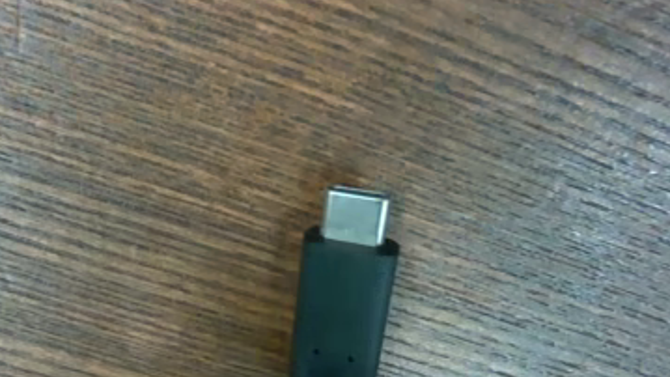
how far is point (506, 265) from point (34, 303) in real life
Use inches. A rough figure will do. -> 3 in
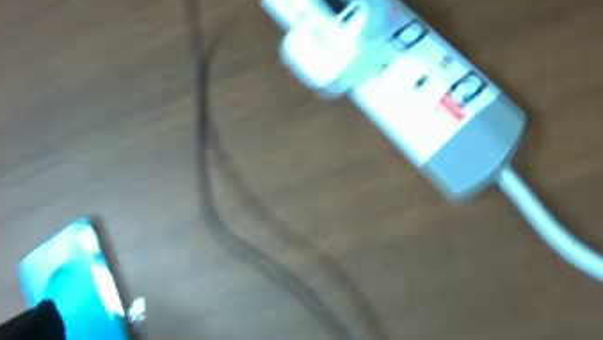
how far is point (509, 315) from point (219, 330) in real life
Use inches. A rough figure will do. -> 8 in
